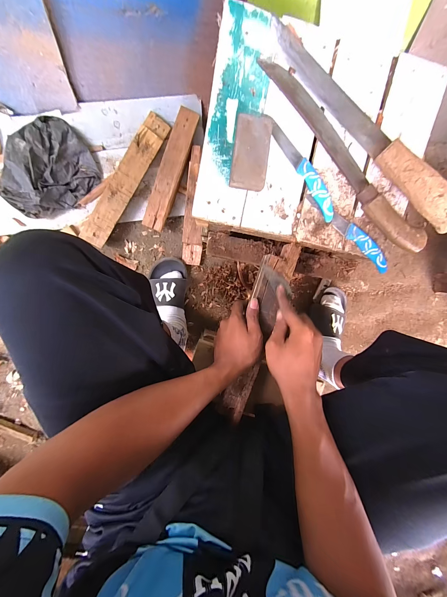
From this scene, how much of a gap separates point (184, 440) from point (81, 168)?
0.698 m

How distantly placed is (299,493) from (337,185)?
0.438 m

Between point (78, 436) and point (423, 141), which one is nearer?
point (78, 436)

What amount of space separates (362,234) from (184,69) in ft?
1.837

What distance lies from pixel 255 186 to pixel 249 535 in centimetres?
45.4

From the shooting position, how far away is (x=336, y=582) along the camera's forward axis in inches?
9.69

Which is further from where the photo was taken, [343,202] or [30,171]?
[30,171]

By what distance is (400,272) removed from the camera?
766mm

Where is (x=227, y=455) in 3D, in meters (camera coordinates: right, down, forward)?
(0.006, 0.239, 0.357)

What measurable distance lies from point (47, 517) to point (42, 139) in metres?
0.747

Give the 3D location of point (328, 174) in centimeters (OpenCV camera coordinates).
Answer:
(16.0, -19.0, 35.8)

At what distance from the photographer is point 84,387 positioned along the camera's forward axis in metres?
0.273

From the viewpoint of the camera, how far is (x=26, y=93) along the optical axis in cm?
56.2

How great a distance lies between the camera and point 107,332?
0.881 feet

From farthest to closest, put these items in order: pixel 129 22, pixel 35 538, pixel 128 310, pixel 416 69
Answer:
pixel 129 22 → pixel 416 69 → pixel 128 310 → pixel 35 538

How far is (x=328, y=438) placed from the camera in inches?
12.19

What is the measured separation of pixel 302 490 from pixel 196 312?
1.651 feet

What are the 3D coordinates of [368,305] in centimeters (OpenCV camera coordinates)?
(47.9, 2.4, 77.1)

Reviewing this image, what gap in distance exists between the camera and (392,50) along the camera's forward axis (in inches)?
13.46

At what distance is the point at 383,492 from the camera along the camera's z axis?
31.1 centimetres

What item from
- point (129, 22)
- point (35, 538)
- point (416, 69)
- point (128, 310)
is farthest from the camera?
point (129, 22)

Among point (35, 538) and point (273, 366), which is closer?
point (35, 538)

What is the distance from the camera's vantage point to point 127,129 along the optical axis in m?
0.617
